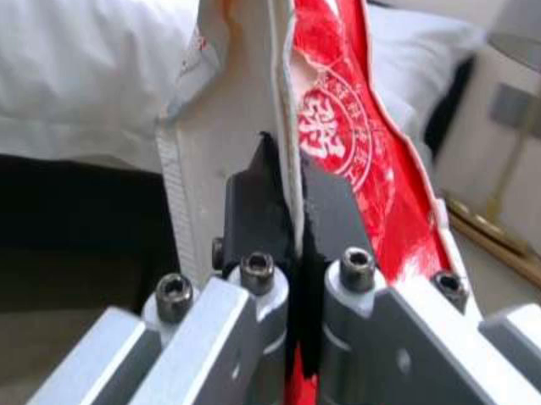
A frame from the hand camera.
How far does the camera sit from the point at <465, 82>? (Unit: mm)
Close to 1444 millimetres.
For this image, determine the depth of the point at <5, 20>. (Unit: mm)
464 millimetres or so.
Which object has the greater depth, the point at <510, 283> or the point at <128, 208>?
The point at <510, 283> is farther.
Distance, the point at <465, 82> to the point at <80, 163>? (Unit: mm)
Estimated: 1293 millimetres.
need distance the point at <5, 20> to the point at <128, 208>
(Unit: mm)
The distance is about 330 millimetres.
